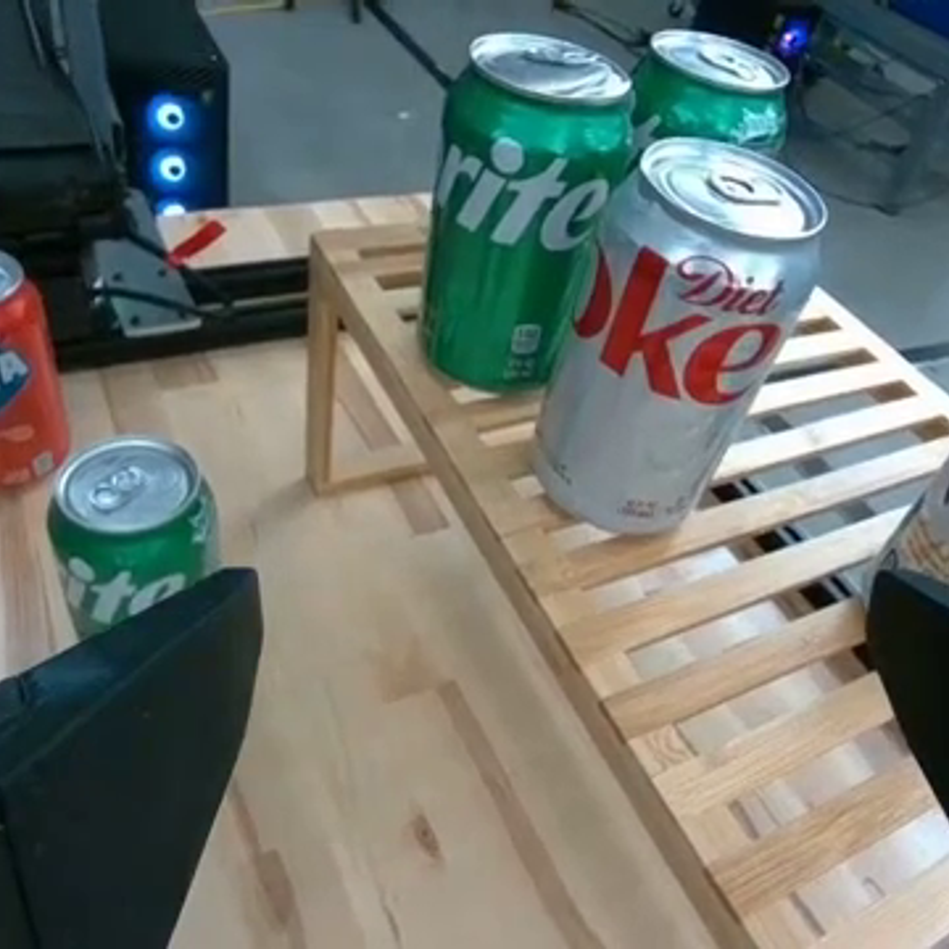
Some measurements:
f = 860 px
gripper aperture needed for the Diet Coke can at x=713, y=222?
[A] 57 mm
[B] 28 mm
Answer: A
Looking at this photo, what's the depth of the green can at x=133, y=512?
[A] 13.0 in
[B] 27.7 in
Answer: A
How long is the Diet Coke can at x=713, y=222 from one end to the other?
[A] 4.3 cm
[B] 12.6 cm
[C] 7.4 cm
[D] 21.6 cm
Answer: B
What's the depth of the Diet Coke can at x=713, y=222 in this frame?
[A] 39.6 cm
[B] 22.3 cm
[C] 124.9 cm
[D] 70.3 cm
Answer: B
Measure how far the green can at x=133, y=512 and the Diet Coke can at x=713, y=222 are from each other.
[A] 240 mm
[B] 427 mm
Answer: A
